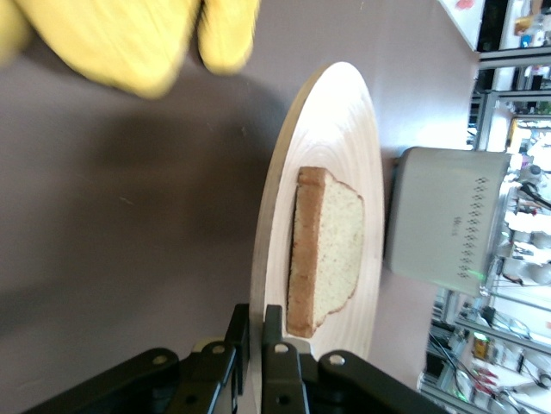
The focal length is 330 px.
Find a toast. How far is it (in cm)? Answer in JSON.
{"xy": [332, 250], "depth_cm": 24.9}
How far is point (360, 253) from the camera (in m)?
0.317
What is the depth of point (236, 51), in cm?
24.6
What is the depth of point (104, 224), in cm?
20.5
